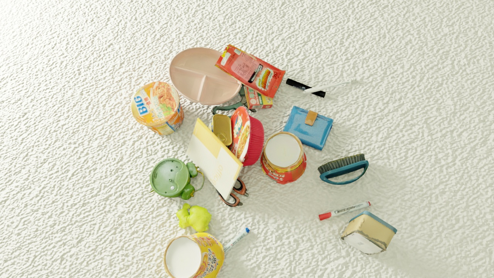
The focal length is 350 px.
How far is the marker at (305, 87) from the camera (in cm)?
113.2
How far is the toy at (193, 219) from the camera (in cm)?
101.2
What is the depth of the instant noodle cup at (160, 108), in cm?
110.4
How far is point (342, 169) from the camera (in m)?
0.97
